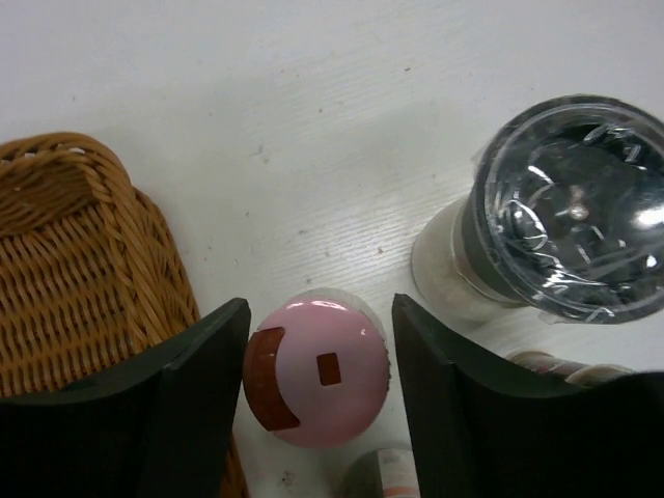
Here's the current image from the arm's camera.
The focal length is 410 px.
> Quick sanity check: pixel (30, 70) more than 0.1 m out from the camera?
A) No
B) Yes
B
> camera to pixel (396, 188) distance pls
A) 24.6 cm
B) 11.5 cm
A
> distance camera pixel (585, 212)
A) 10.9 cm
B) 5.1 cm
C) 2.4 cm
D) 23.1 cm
A
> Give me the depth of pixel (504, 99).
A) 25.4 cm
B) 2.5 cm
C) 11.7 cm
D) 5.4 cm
A
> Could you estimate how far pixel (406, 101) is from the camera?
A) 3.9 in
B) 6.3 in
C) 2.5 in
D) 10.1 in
D
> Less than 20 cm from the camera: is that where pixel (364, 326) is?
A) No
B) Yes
B
